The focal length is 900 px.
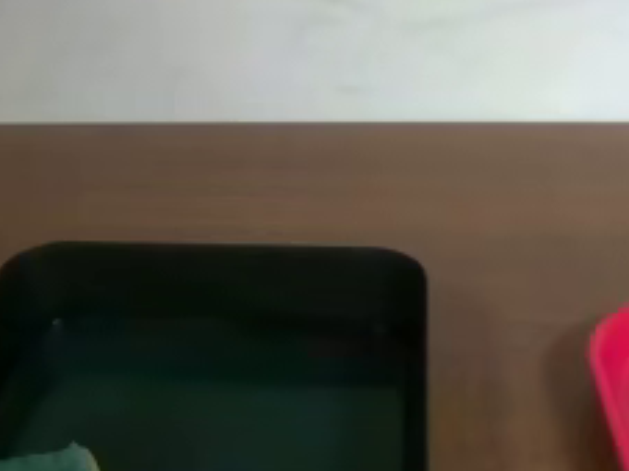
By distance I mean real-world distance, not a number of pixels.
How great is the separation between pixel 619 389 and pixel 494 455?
0.219ft

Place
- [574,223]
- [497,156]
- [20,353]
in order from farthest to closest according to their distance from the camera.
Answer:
[497,156], [574,223], [20,353]

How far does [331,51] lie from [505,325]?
0.252m

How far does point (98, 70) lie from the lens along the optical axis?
0.607 m

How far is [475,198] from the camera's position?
0.515 meters

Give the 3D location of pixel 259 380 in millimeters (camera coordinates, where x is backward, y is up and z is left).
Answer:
(-382, -62, 23)

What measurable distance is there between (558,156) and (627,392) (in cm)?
22.3

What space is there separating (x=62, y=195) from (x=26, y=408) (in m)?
0.195

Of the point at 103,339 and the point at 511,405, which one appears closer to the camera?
the point at 511,405

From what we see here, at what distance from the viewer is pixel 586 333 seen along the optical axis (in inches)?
15.77

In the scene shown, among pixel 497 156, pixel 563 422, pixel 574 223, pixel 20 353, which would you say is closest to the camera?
pixel 563 422

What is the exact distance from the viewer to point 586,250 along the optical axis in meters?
0.460

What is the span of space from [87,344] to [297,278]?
0.100 meters

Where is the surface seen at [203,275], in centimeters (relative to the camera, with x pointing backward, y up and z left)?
(-41.2, -1.8, 5.1)

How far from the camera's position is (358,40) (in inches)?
22.90

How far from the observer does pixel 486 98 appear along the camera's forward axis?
1.951ft

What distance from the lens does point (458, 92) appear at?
1.953 feet

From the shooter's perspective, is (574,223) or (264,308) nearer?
(264,308)

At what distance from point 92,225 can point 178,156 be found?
0.095 m

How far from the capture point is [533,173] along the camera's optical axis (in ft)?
1.759

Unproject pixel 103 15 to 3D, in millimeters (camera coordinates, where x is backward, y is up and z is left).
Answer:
(-586, 143, 137)

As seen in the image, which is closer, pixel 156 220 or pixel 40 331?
pixel 40 331

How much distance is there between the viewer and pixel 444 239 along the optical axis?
1.563ft
